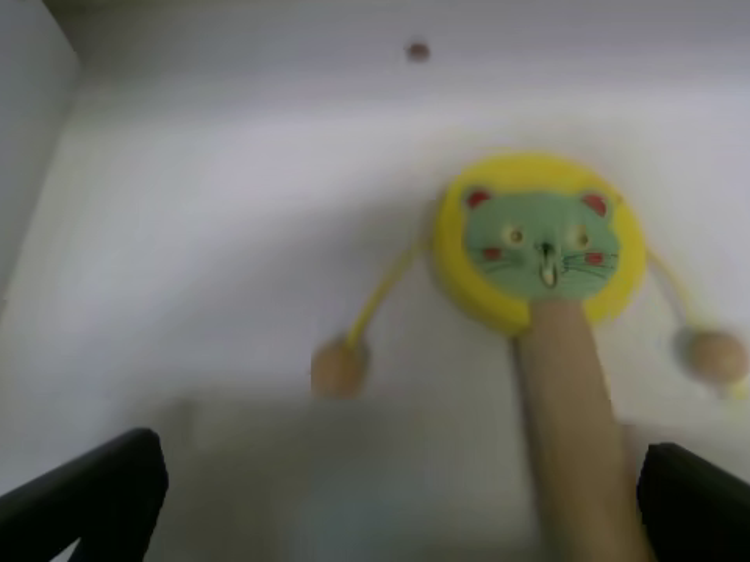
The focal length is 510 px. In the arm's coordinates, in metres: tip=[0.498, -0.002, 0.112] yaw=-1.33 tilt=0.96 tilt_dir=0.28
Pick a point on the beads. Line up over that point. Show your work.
Beads: at (333, 367)
Going straight down, the gripper lands at: (412, 453)
Gap right in the image ≈ -0.020 m
Gap up in the image ≈ 0.019 m
Image right, in the arm's axes = (cos(yaw), sin(yaw)) = (cos(-1.33), sin(-1.33)) = (0.238, -0.971)
Image up, in the arm's axes = (-sin(yaw), cos(yaw)) = (0.971, 0.238)
Move = gap right × image right + gap up × image up = -0.020 × (0.238, -0.971) + 0.019 × (0.971, 0.238) = (0.014, 0.024) m
Target = tip + move = (0.498, -0.002) + (0.014, 0.024) = (0.512, 0.022) m
Distance to move = √(0.014² + 0.024²) = 0.028 m
Lined up to begin with (within 0.02 m)? 0.028 ≥ 0.02, so no
